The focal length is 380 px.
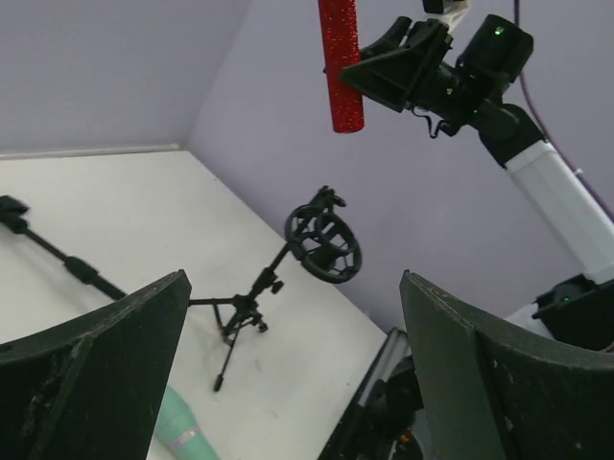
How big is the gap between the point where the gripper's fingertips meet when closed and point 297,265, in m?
0.75

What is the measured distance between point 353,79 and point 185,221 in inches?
19.80

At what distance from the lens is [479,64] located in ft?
1.43

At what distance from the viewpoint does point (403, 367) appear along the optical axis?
60.0 centimetres

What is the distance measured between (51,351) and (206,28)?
89.3 cm

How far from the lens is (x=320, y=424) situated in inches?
23.35

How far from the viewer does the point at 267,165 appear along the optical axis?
960 millimetres

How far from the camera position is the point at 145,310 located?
11.2 cm

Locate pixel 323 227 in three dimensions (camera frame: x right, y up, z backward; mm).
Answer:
(15, 7, -395)

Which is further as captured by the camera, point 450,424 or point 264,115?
point 264,115

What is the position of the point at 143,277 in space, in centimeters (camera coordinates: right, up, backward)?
(-27.2, -7.0, -61.2)

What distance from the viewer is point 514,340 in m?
0.08

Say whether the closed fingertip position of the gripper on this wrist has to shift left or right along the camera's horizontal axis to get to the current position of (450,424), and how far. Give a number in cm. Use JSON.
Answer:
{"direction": "right", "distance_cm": 4.4}

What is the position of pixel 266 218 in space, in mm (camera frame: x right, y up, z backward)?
(-112, 43, -978)

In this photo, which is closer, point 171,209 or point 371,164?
point 171,209

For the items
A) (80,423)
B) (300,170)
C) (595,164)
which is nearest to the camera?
(80,423)

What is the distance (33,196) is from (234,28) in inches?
22.57

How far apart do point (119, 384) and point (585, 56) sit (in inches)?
33.33

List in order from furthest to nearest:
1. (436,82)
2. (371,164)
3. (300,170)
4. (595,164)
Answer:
1. (300,170)
2. (371,164)
3. (595,164)
4. (436,82)

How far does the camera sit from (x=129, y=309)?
4.09 inches

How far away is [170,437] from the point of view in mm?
428

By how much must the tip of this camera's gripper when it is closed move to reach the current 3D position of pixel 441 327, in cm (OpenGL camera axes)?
(4.3, -0.7, 4.5)

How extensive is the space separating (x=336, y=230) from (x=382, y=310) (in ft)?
1.90

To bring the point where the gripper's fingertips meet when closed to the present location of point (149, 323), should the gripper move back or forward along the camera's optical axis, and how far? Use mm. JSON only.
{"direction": "back", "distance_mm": 35}

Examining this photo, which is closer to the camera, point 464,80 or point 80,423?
point 80,423

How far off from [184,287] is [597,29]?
32.23 inches

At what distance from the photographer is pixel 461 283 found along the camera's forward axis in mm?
833
